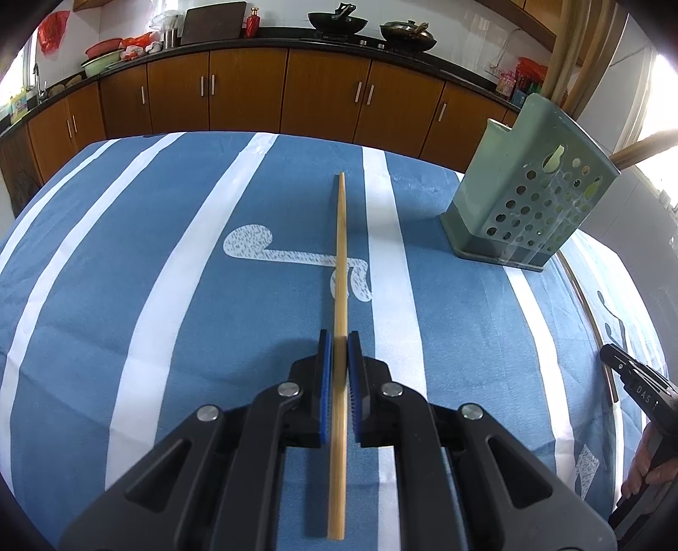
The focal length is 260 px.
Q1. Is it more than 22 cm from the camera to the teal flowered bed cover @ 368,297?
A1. I can't spot any teal flowered bed cover.

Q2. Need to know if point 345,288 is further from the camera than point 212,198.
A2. No.

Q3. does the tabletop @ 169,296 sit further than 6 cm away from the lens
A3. Yes.

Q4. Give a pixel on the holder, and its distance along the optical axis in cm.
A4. 529,203, 15 cm

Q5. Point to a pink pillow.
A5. I can't see the pink pillow here.

